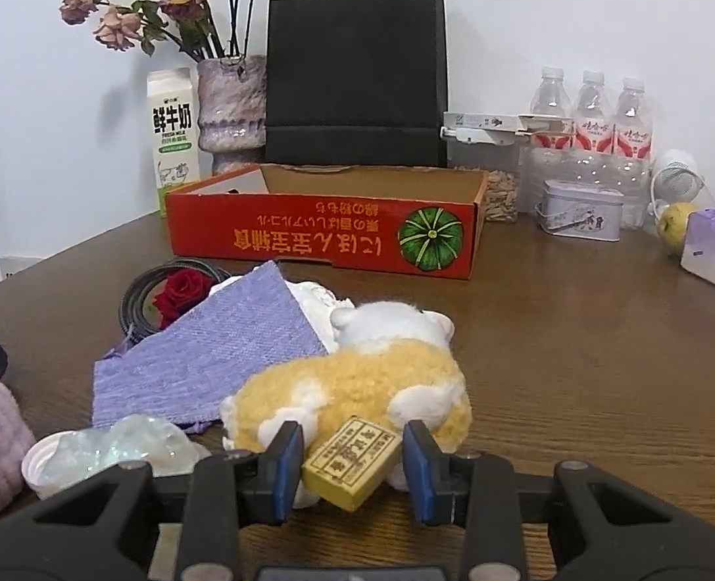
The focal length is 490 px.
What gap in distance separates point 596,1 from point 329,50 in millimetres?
410

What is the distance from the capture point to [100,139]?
91.1 centimetres

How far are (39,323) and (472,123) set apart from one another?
55.3 cm

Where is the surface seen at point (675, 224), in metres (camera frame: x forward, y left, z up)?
(0.503, -0.387, 0.086)

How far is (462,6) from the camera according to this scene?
64.0 cm

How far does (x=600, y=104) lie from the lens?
2.043 feet

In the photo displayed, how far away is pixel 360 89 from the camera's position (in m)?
0.629

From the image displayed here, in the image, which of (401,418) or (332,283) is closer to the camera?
(401,418)

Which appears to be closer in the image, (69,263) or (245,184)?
(69,263)

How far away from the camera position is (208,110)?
684mm

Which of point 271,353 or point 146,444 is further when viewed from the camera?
point 271,353

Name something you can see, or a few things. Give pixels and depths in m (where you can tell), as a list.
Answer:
- purple knit pouch (214, 349): 0.292 m
- crinkled clear wrapper (116, 448)
- open red cardboard box (325, 231): 0.458 m
- red rose (181, 290): 0.333 m

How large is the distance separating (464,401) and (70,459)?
152 millimetres

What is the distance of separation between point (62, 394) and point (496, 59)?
27.36 inches

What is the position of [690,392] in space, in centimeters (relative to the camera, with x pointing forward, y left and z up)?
(25.7, -21.5, -6.2)

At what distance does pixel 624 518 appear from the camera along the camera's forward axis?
70 millimetres

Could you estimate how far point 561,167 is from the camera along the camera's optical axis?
641 millimetres

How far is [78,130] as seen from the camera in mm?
917
